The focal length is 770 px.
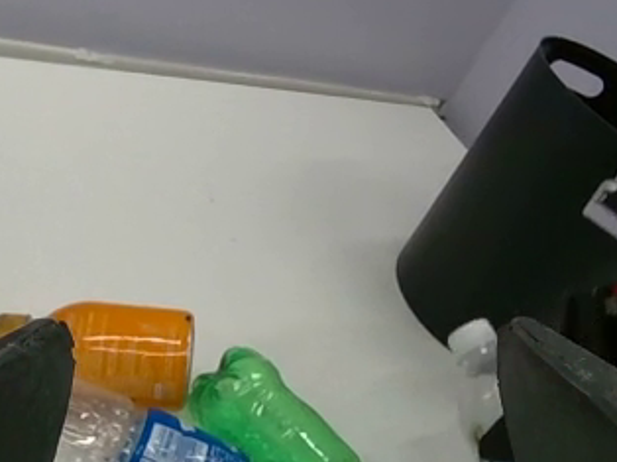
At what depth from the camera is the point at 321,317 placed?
0.642 metres

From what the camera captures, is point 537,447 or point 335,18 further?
point 335,18

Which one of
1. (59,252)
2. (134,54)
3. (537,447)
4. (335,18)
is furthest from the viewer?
(335,18)

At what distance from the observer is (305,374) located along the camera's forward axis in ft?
1.915

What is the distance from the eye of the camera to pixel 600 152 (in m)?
0.559

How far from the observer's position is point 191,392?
0.499m

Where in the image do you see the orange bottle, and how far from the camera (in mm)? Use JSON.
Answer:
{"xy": [122, 348], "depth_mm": 451}

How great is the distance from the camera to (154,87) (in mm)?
795

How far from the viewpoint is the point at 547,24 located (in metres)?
1.005

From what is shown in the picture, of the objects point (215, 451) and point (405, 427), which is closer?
point (215, 451)

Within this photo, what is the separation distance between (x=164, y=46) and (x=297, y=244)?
0.290 m

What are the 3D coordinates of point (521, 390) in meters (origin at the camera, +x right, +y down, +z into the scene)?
(0.038, 0.028, 0.135)

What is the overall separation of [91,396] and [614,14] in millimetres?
793

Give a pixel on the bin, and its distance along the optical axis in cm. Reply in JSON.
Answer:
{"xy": [525, 211], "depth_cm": 61.0}

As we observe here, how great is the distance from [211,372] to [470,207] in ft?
0.903

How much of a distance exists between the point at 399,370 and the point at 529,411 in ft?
1.693

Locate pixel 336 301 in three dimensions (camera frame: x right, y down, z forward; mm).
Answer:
(25, 61, 666)

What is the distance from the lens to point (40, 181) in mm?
609

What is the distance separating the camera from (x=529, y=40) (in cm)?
102.7
